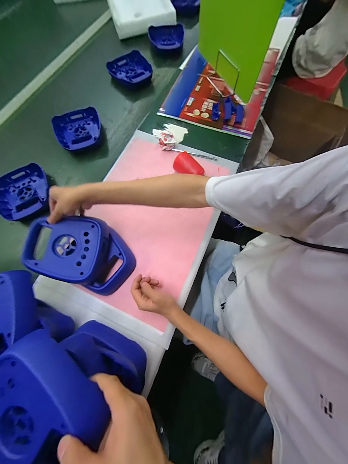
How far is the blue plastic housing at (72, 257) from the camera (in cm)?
40.3
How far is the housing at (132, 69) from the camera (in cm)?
68.2
